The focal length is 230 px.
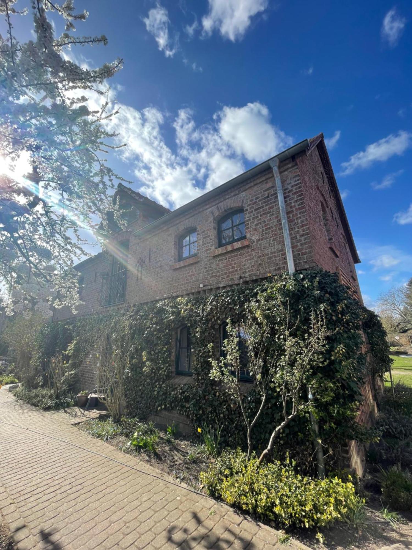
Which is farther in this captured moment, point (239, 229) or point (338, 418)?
point (239, 229)

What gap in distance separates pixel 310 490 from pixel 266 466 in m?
0.75

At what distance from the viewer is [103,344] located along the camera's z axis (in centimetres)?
776

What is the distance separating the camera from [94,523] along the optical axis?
2.81 meters

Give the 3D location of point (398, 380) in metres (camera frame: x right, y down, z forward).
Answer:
(10.46, 5.74, 12.55)

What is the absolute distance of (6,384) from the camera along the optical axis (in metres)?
13.2

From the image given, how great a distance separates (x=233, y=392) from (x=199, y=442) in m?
1.83

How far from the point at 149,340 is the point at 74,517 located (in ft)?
14.2

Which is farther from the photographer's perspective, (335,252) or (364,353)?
(335,252)

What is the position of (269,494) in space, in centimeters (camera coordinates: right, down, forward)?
(81, 278, 292)

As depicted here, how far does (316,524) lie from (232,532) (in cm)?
104

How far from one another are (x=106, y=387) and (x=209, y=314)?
170 inches

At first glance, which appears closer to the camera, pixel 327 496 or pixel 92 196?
pixel 327 496

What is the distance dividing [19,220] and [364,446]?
8.89 meters

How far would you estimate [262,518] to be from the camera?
2.89 meters

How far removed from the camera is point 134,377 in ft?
23.3

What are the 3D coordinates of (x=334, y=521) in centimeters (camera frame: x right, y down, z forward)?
(162, 311, 290)

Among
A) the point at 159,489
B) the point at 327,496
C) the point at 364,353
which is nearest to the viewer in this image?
the point at 327,496

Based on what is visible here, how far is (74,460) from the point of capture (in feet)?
14.6

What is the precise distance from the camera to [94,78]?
3.96 m

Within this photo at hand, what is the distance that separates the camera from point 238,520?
9.39 feet

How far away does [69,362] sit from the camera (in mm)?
10133

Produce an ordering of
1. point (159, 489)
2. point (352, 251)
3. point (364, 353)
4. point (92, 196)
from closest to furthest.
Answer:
1. point (159, 489)
2. point (364, 353)
3. point (92, 196)
4. point (352, 251)
